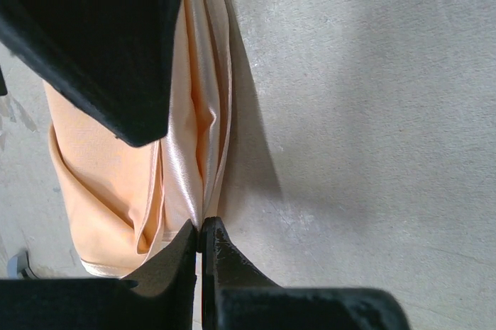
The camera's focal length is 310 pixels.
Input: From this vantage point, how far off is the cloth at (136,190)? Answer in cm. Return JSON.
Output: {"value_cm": 19.6}
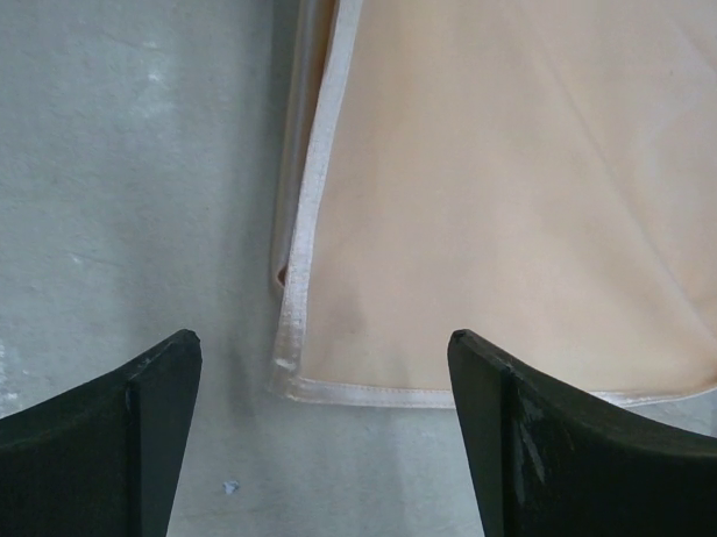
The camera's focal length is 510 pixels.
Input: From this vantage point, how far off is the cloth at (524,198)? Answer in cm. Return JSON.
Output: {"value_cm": 21.8}
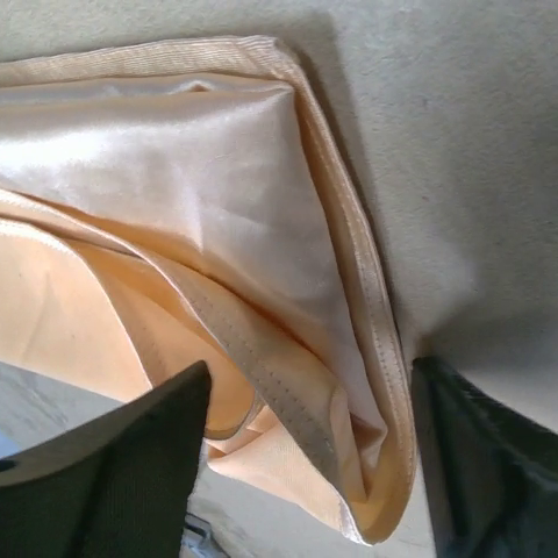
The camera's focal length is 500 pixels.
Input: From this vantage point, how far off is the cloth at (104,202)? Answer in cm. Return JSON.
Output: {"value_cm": 14.0}
